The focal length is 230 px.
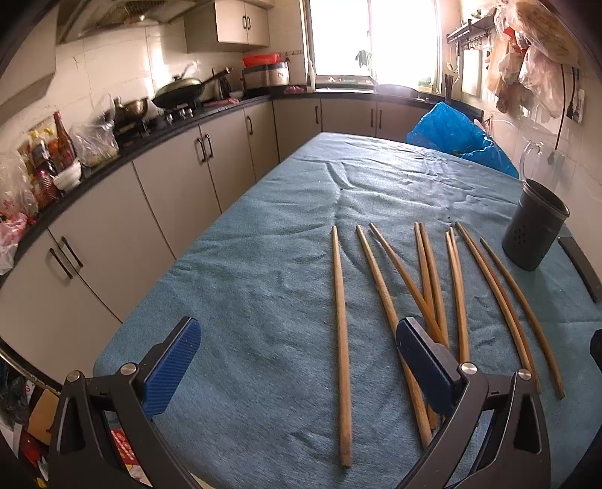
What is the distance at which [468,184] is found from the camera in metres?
0.364

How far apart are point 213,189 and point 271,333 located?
43.37 inches

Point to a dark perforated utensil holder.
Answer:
(534,226)

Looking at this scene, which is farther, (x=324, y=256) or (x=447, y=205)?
(x=447, y=205)

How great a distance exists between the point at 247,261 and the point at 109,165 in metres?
0.728

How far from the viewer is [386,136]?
4.270 feet

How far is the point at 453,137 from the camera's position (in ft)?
2.117

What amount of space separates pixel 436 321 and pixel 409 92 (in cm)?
156.9

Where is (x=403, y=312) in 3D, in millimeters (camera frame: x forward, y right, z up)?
(182, 91, -52)

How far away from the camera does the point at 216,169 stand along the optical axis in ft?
3.573

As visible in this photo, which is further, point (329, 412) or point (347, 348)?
point (347, 348)

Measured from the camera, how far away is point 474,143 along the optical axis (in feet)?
2.002

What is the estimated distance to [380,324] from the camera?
17.5 centimetres

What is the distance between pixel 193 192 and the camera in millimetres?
982

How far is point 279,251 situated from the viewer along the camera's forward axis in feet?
0.805

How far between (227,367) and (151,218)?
0.855 meters

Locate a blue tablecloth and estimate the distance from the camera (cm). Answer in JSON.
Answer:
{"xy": [263, 263], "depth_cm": 23.2}

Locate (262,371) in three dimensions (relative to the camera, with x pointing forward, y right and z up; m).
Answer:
(0.151, -0.027, -0.087)

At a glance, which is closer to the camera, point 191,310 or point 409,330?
point 409,330
